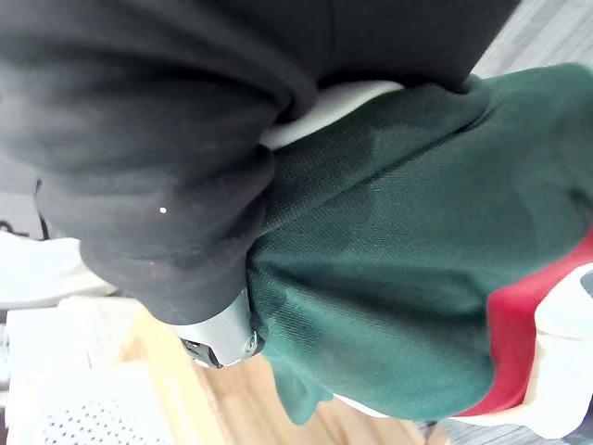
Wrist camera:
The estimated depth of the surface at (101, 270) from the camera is 6 centimeters.
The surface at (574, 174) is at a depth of 8 centimeters.
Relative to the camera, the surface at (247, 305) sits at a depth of 8 centimeters.
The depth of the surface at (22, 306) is 78 centimeters.
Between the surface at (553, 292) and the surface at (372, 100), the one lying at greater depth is the surface at (553, 292).
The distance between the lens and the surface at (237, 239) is 6 centimeters.
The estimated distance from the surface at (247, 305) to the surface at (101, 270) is 4 centimeters.
